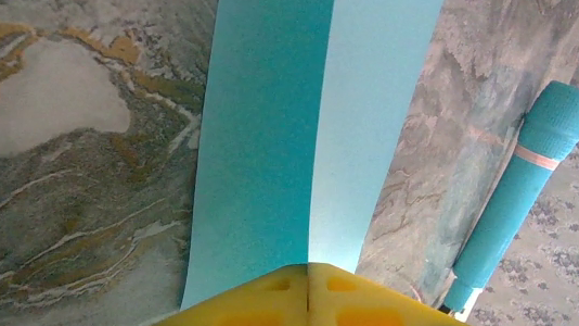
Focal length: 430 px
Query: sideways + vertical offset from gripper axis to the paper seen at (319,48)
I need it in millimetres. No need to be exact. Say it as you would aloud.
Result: Right three millimetres, up forty-four millimetres
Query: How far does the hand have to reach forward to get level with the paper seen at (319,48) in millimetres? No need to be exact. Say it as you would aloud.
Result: Thirty-six millimetres
